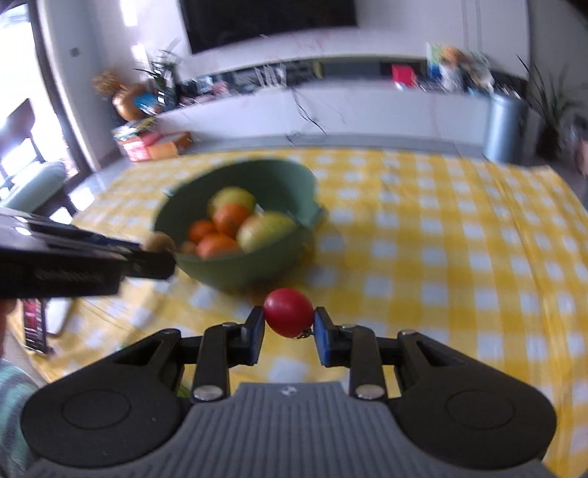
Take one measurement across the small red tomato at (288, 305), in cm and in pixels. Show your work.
Physical size: about 2.6 cm
Endpoints: (288, 288), (288, 338)
Size in pixels = 338 - 288 = 50 px
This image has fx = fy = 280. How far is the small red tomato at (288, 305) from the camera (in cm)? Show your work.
Distance from the camera = focal length * physical size / size in pixels = 280 * 2.6 / 50 = 14.6 cm
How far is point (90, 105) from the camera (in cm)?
187.0
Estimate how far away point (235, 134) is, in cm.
181.6
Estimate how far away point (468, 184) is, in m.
0.384
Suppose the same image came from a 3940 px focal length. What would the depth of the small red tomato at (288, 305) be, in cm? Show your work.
Distance from the camera = focal length * physical size / size in pixels = 3940 * 2.6 / 50 = 204.9 cm
